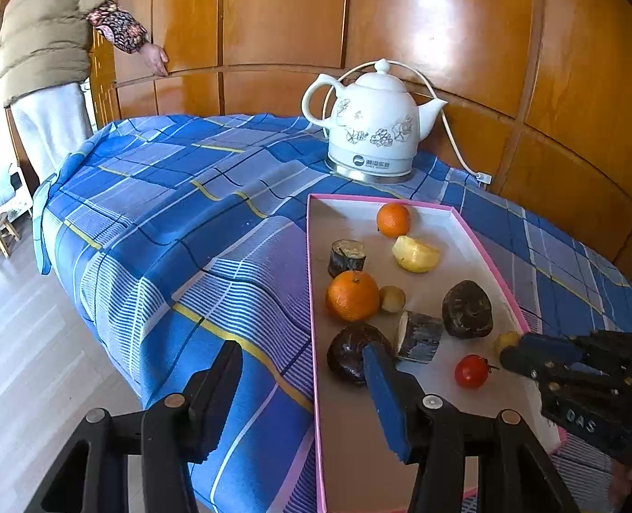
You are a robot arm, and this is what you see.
Q: I'd like the distance from the camera to point (155, 203). Use mm. No need to be exact.
A: 342
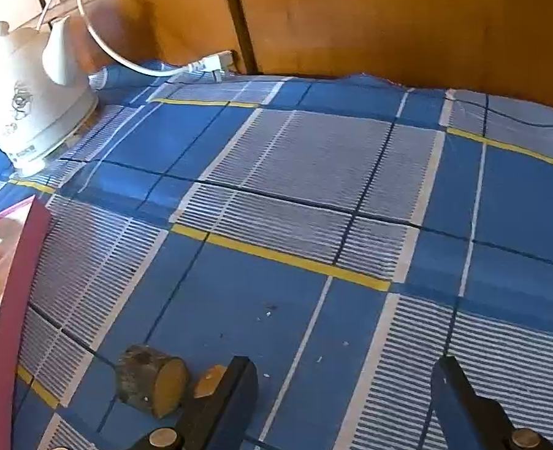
Q: I'd like the distance from the camera to point (300, 83). Use mm. No need to be exact.
A: 371
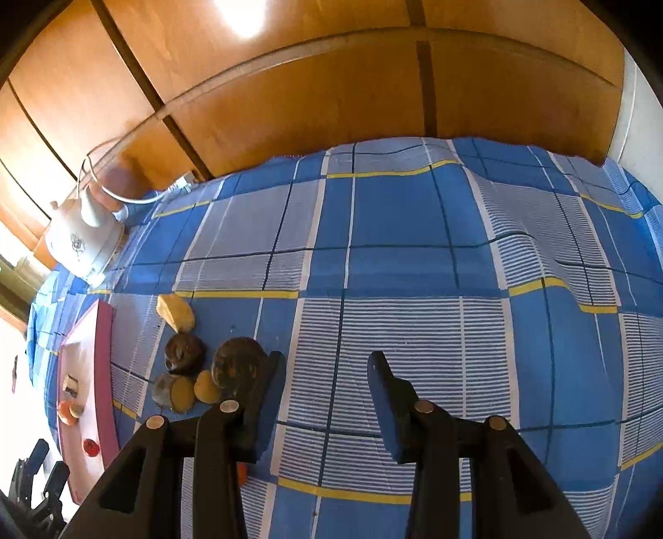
Q: I'd like the distance from the camera to point (447, 473). Use mm. No need to be exact.
A: 46
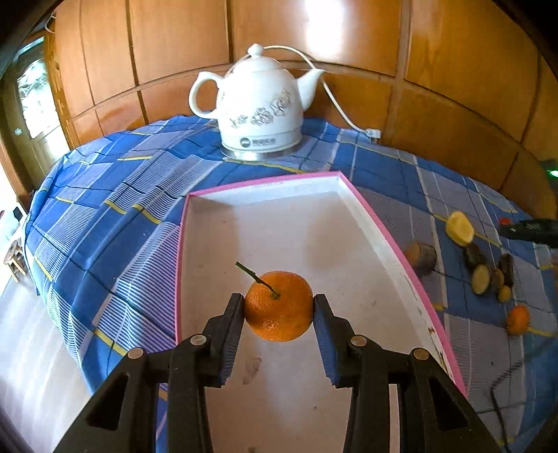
Q: I'd like the distance from the camera to point (219, 368). Use mm. No need to be exact.
A: 62
